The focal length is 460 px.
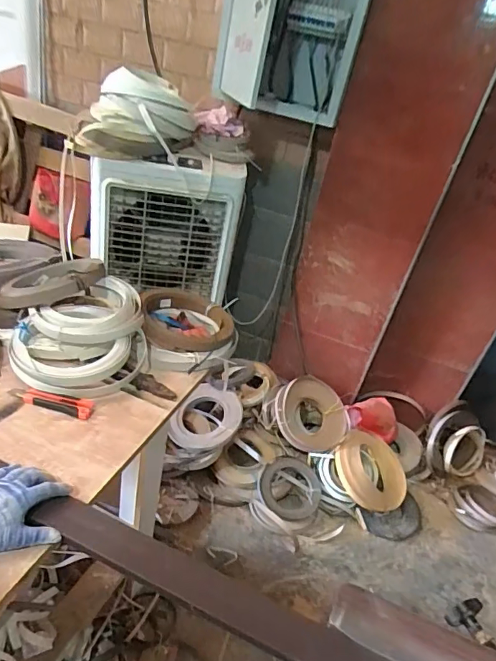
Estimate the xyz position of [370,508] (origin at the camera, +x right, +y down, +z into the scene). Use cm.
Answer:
(44.0, 65.4, 162.9)

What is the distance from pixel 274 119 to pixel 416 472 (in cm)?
144.7

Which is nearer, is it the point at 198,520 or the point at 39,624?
the point at 39,624

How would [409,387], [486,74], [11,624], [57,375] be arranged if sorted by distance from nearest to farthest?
[57,375] → [11,624] → [486,74] → [409,387]

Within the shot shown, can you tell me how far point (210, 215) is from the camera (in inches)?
68.61

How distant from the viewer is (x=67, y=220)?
92.53 inches

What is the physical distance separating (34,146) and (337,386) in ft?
6.007

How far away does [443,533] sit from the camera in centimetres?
161.3

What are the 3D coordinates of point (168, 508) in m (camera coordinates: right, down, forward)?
(-0.282, 0.635, 1.545)

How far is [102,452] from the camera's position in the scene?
0.691m

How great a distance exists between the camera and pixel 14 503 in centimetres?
53.9

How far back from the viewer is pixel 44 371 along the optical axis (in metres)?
0.790

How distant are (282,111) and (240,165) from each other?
0.790 ft

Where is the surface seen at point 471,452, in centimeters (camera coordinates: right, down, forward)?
(90.3, 50.8, 189.0)

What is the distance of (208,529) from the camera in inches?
59.30

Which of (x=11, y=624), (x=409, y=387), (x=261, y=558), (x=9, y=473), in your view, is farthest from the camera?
(x=409, y=387)

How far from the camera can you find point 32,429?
71.1cm

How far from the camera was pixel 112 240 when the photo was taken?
1775 millimetres

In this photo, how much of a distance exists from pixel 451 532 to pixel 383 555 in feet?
0.981

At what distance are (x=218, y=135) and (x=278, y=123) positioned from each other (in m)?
0.263

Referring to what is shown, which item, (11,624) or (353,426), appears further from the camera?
(353,426)

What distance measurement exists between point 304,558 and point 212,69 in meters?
1.931

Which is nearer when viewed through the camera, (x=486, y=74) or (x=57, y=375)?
(x=57, y=375)
